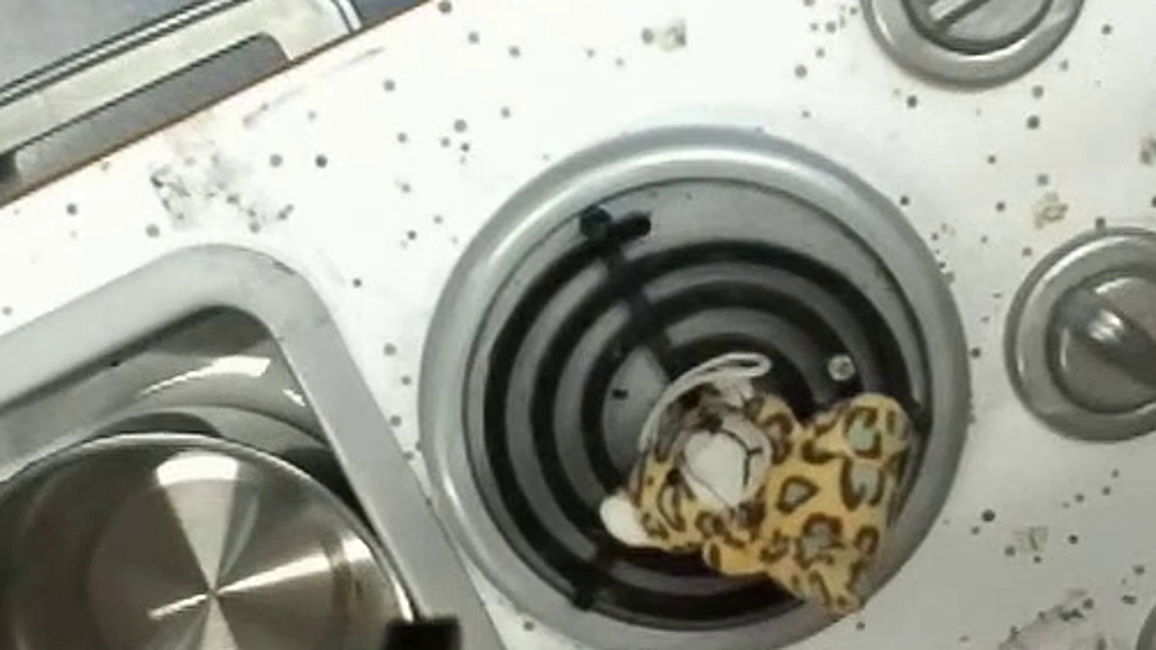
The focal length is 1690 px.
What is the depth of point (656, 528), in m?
0.39
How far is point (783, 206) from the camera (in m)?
0.39
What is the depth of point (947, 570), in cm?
41.5
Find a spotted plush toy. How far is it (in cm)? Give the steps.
Pixel: (762, 492)
Edges: (647, 433), (892, 516)
Size in the image = √((892 − 647)² + (516 − 433)²) = 259 px
True size ≈ 5.9 cm
Distance from the camera = focal length × true size ÷ size in the image = 1690 × 5.9 ÷ 259 = 38.5 cm
